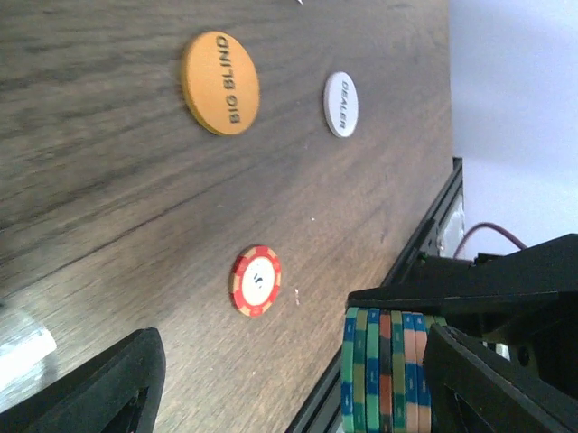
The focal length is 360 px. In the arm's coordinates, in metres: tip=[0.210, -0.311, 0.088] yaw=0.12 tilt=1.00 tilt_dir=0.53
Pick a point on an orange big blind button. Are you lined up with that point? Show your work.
Orange big blind button: pixel (219, 78)
Going straight down, the gripper lands at: (130, 297)
Gap right in the image ≈ 0.047 m
Gap up in the image ≈ 0.094 m
Image right, in the arm's axes = (cos(yaw), sin(yaw)) = (cos(0.12), sin(0.12)) = (0.993, 0.120)
Image up, in the arm's axes = (-sin(yaw), cos(yaw)) = (-0.120, 0.993)
Move = gap right × image right + gap up × image up = 0.047 × (0.993, 0.120) + 0.094 × (-0.120, 0.993) = (0.035, 0.099) m
Target = tip + move = (0.210, -0.311) + (0.035, 0.099) = (0.245, -0.212) m
Length of the move = √(0.035² + 0.099²) = 0.105 m
Lined up (within 0.02 m)? 0.105 ≥ 0.02, so no
